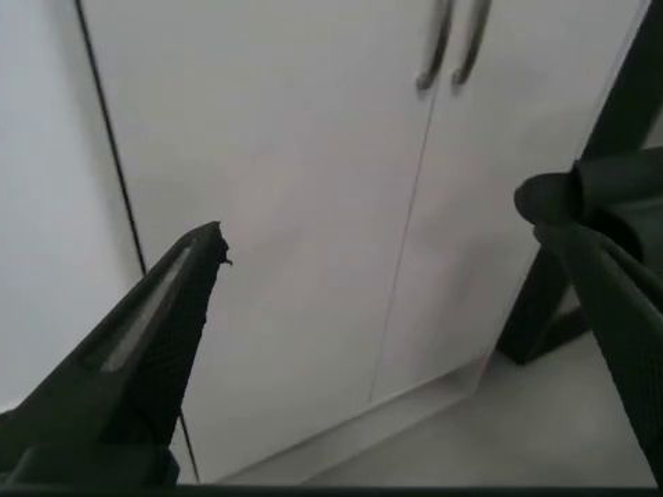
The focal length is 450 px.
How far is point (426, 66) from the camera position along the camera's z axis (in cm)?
40.2

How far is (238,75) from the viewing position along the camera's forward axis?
1.066 feet

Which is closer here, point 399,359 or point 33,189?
point 33,189

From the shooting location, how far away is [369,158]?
42.7 centimetres

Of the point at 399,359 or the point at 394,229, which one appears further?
the point at 399,359

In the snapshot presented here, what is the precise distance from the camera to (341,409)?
2.319 ft

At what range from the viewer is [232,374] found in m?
0.505

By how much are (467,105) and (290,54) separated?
8.15 inches

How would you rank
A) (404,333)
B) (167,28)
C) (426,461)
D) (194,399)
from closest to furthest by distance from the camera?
(167,28) < (194,399) < (404,333) < (426,461)

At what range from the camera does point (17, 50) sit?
0.494 meters

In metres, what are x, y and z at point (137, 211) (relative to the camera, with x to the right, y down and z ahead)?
(-0.143, -0.027, 0.338)

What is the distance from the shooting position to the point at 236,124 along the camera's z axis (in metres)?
0.343

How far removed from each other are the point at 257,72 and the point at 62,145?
354 millimetres

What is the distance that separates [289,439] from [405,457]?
26.6 centimetres

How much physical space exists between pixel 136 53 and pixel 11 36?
31.0cm

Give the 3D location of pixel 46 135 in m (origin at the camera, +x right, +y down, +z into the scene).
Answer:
(-0.337, -0.133, 0.546)

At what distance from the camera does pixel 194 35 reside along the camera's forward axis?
0.296m

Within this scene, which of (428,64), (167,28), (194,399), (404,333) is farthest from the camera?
(404,333)

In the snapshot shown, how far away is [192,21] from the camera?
29.1 centimetres

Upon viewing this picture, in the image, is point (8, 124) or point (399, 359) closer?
point (8, 124)

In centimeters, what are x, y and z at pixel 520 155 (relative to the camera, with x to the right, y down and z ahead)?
(23.7, -11.8, 55.1)

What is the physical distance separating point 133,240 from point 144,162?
0.064m

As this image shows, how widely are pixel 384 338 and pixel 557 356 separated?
2.045 feet
